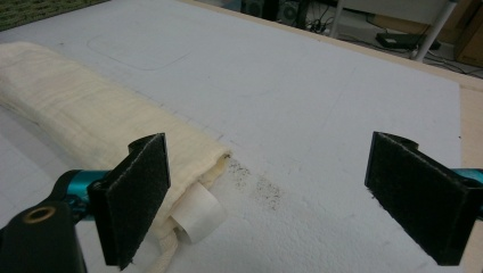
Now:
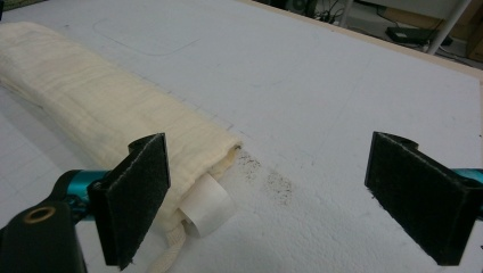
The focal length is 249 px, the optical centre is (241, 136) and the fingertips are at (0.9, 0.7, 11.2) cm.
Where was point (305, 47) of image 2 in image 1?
[293, 57]
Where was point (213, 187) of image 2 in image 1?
[203, 195]
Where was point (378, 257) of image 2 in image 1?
[363, 257]
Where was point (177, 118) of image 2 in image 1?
[168, 130]
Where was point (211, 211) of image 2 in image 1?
[202, 218]
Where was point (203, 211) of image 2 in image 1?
[194, 218]
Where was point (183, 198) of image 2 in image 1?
[174, 207]
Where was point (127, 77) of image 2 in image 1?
[120, 92]
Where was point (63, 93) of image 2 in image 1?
[58, 110]
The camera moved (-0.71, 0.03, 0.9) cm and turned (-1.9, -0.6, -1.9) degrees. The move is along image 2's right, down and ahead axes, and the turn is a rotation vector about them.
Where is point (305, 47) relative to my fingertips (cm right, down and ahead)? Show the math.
Same point in image 1: (293, 57)
Lens distortion: small
Without the rotation = (293, 57) rotated by (1.9, 0.6, 1.9) degrees = (299, 49)
Shift in x = 299 - 305 = -6 px, too small to triangulate
Depth by eye: about 33.5 cm
Right of the camera: about 8.7 cm
Down from the camera: about -12.1 cm
From the fingertips = (right, down, depth) - fingertips = (8.7, -12.1, 33.5) - (0.9, 0.7, 11.2) = (7.8, -12.8, 22.3) cm
Is that point where the fingertips would close? no
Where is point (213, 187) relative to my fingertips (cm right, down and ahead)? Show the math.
Same point in image 1: (203, 195)
Lens distortion: small
Without the rotation = (203, 195) rotated by (1.9, 0.6, 1.9) degrees = (204, 185)
Shift in x = 204 - 213 = -9 px, too small to triangulate
Depth by eye: about 16.2 cm
Right of the camera = (x - centre x) * depth / focal length = (213 - 241) * 16.2 / 249 = -1.8 cm
Down from the camera = (y - centre y) * depth / focal length = (187 - 136) * 16.2 / 249 = 3.3 cm
From the fingertips = (right, down, depth) - fingertips = (-1.8, 3.3, 16.2) - (0.9, 0.7, 11.2) = (-2.7, 2.6, 5.0) cm
Is that point where the fingertips would close? no
